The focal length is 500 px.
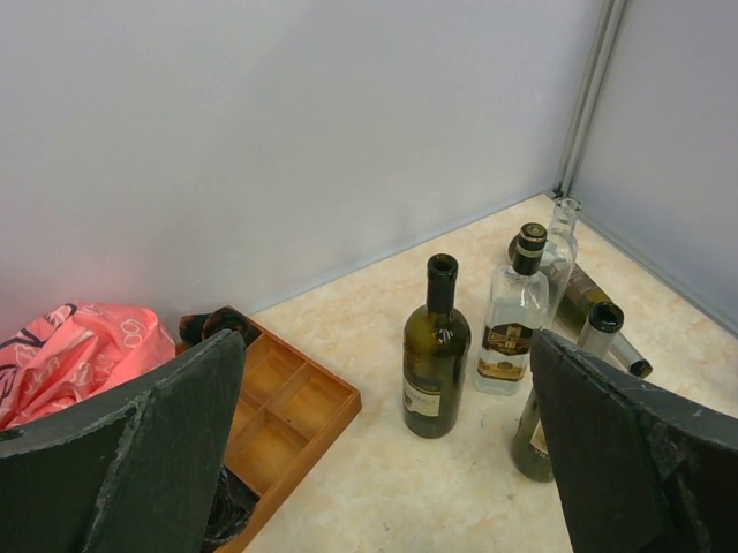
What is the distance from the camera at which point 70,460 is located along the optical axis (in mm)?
68

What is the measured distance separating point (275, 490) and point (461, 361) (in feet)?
0.862

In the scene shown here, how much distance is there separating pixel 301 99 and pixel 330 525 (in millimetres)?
530

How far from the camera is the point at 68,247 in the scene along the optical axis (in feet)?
2.028

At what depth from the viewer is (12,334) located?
653 millimetres

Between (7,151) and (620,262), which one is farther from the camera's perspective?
(620,262)

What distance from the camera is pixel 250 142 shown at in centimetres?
64.8

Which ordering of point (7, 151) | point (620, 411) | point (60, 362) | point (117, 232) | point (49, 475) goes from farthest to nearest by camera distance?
point (117, 232), point (60, 362), point (7, 151), point (620, 411), point (49, 475)

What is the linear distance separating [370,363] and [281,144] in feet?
1.106

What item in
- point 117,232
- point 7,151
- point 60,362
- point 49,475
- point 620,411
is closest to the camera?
point 49,475

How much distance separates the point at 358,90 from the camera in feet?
2.220

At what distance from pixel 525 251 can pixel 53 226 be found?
543 millimetres

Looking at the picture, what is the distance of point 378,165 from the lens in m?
0.777

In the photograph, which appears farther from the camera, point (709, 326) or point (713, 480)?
point (709, 326)

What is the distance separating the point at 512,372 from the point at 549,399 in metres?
0.547

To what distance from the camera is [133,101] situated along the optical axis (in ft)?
1.812

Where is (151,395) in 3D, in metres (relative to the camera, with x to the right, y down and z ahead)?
(-0.041, 0.022, 0.094)

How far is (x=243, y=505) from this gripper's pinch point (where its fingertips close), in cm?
49.2

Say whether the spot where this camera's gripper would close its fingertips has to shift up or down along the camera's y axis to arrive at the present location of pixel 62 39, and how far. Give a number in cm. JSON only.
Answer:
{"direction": "up", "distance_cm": 25.0}

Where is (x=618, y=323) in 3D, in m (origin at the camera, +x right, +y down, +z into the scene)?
(0.213, 0.040, 0.416)

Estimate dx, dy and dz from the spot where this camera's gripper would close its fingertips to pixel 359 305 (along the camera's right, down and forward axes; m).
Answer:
(-0.020, 0.029, 0.674)

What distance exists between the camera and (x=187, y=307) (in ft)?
2.522

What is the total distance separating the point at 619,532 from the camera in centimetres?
9.1

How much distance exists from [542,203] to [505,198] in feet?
0.254

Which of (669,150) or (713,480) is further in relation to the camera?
(669,150)

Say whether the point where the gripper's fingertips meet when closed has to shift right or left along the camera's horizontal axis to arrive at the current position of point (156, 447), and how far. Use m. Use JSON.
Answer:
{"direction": "left", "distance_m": 0.044}

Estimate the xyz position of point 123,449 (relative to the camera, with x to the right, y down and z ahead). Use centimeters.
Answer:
(-4.0, 2.8, 8.2)
